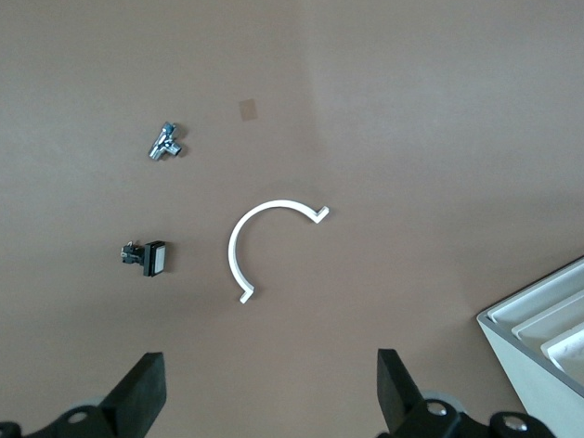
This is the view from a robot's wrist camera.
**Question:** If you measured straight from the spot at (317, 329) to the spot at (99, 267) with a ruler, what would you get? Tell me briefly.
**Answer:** I'd say 0.362 m.

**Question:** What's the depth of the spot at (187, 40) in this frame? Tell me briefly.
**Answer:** The camera is 0.527 m from the spot at (187, 40).

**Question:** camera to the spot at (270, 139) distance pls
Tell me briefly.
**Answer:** It's roughly 0.548 m from the lens.

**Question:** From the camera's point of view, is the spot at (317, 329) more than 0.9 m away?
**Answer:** no

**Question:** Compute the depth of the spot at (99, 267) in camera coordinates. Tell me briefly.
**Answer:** It's about 0.569 m away.

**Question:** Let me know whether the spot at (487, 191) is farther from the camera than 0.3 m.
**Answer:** yes

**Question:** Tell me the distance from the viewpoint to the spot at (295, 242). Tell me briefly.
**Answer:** It's roughly 0.570 m from the lens.

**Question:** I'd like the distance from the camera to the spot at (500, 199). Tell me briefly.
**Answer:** The camera is 0.567 m from the spot at (500, 199).

